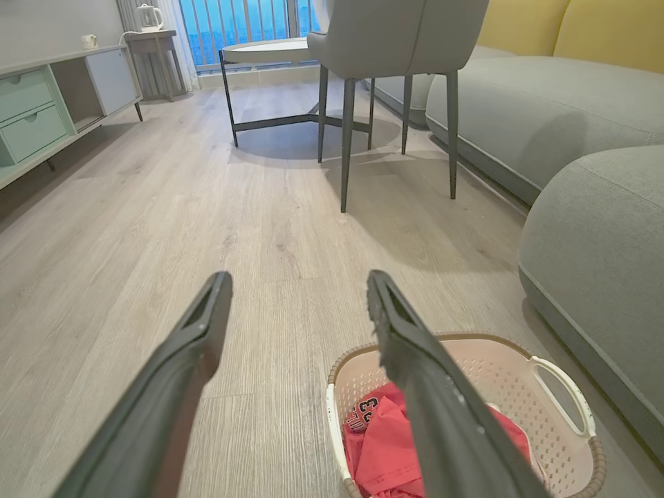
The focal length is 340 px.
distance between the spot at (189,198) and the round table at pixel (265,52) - 0.70 m
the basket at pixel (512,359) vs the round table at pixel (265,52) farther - the round table
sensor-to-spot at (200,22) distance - 3.21 m
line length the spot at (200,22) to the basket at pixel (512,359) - 3.98 m
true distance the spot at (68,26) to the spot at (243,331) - 2.73 m
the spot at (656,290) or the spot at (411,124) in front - the spot at (656,290)
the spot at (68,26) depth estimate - 2.09 m
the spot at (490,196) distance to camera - 1.20 m
